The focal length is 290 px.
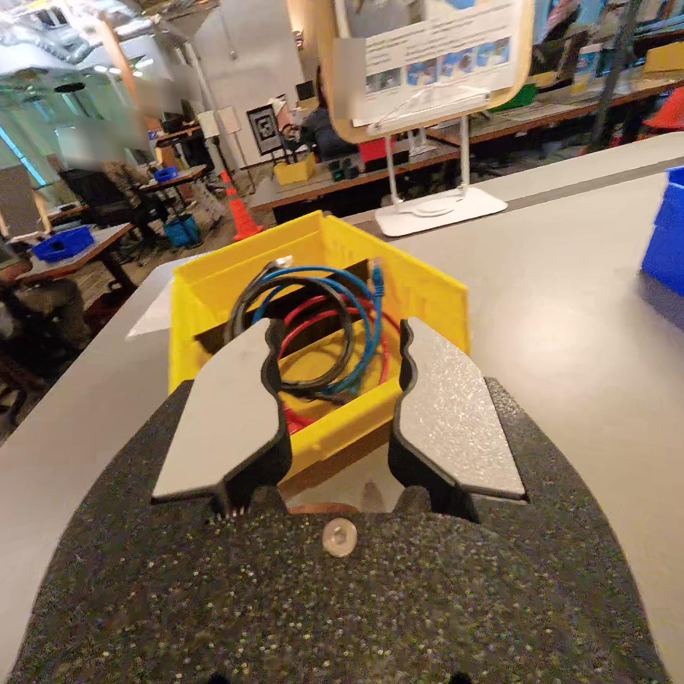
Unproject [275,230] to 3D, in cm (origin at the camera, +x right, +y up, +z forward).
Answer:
(-9.0, 15.1, 38.9)

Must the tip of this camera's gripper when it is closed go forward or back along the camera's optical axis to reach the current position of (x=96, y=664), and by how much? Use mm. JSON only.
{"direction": "back", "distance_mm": 107}

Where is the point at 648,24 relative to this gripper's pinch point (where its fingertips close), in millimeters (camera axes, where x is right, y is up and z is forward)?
(3734, 3849, 3347)

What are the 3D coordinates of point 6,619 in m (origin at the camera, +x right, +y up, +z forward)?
(-0.239, -0.197, 0.204)

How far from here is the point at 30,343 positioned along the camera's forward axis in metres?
1.69

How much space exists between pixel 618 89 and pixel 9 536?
2724 mm

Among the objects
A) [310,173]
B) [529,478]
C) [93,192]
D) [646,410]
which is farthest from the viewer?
[93,192]

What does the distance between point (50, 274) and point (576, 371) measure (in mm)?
2459

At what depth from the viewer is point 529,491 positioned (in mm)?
60

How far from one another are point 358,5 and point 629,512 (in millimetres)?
704

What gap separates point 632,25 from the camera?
21.60 inches

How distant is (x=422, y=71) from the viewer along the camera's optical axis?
485mm

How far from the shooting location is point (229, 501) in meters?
0.06

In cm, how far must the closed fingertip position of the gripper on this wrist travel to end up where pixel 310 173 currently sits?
208.2

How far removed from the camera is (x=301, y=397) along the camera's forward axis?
26.4cm

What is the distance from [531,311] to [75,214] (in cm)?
507.0

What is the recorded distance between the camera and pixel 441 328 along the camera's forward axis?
24.2cm

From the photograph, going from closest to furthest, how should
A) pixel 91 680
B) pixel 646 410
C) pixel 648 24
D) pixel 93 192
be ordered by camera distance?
pixel 91 680
pixel 646 410
pixel 93 192
pixel 648 24

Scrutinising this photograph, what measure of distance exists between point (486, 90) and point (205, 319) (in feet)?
1.97

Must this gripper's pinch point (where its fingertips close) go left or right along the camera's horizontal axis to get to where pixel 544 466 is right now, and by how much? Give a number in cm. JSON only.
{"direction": "right", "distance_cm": 4.6}

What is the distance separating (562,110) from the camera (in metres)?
1.50

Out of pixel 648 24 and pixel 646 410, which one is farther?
pixel 648 24

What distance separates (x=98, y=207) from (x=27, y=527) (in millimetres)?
4202

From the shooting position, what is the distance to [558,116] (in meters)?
1.49

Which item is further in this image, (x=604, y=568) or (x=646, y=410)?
(x=646, y=410)

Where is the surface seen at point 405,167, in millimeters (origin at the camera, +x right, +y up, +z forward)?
(343, 946, 1557)

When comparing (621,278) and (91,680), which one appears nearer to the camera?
(91,680)
